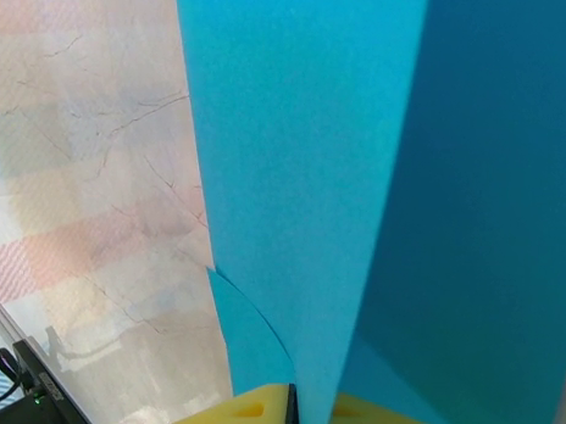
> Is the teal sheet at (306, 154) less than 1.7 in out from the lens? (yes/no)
No
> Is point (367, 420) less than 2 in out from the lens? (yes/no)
No
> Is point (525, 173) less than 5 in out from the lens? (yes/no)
Yes
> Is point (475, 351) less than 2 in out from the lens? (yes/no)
No
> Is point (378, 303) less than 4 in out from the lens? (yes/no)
Yes
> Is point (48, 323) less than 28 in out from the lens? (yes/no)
Yes
